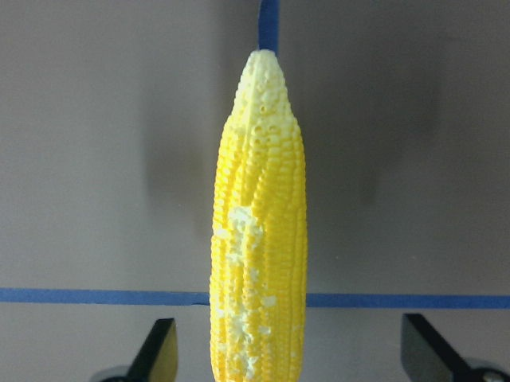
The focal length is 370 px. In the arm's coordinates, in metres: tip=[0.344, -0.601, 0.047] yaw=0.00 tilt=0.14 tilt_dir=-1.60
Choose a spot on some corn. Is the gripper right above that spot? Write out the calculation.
Corn: at (259, 246)
Where the gripper would land: (283, 300)
Error right in the image ≈ -0.011 m
Error up in the image ≈ 0.029 m
Image right, in the arm's axes = (cos(yaw), sin(yaw)) = (cos(0.00), sin(0.00)) = (1.000, 0.000)
Image up, in the arm's axes = (-sin(yaw), cos(yaw)) = (0.000, 1.000)
Move = error right * image right + error up * image up = -0.011 * (1.000, 0.000) + 0.029 * (0.000, 1.000) = (-0.011, 0.029) m
Target = tip + move = (0.344, -0.601) + (-0.011, 0.029) = (0.333, -0.572) m
Length of the move = sqrt((-0.011)^2 + 0.029^2) = 0.031 m
Lined up (within 0.02 m)? 0.031 >= 0.02, so no
